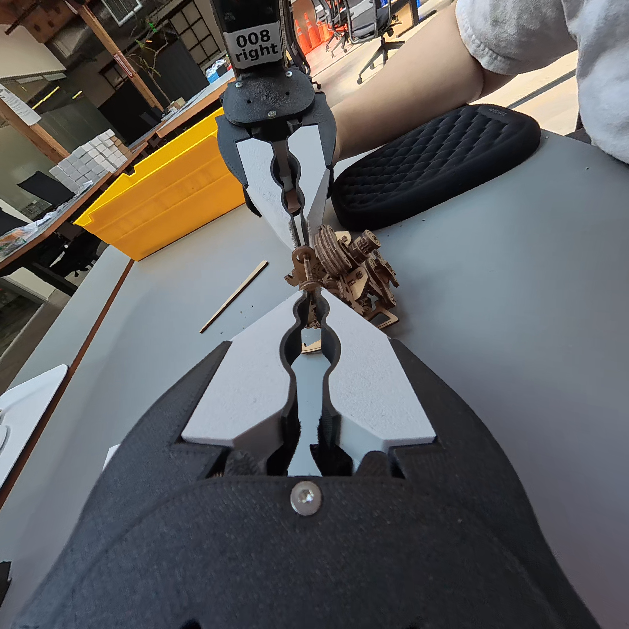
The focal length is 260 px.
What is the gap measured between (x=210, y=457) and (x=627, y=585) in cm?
14.0

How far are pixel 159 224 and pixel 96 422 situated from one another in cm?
32.3

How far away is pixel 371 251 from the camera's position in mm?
156

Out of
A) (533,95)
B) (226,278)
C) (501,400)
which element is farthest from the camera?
(533,95)

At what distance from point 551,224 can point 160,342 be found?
1.198 ft

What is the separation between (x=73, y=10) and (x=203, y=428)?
28.274ft

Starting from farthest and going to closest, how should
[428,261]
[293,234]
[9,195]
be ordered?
[9,195] → [428,261] → [293,234]

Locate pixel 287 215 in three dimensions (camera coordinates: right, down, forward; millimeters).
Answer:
(-19, -68, 182)

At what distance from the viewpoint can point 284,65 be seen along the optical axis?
0.703ft

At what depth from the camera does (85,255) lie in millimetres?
2382

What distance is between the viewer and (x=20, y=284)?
361.3cm

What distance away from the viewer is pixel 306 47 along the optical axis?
498.0cm

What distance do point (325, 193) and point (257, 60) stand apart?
0.120 meters

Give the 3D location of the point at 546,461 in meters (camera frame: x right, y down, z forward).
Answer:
(0.097, 0.062, 0.111)

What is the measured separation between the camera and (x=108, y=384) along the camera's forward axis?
11.54 inches

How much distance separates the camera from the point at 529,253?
170 mm

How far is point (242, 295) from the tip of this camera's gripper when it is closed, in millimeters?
152

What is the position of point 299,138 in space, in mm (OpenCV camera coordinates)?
(-11, -131, 197)

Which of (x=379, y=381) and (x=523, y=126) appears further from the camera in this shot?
(x=523, y=126)

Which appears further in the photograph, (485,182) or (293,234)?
(485,182)

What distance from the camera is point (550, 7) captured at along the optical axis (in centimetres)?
20.3

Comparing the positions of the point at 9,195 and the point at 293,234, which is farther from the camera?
the point at 9,195

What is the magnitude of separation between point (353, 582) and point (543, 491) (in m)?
0.112

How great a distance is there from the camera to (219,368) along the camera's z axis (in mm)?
84

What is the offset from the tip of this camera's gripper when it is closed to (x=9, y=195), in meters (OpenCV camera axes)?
(-4.686, -1.818, 3.908)

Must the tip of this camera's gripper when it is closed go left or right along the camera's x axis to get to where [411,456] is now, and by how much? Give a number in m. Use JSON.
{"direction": "right", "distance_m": 0.023}

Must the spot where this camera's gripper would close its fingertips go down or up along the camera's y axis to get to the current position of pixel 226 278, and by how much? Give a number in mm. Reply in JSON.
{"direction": "up", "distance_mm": 30}
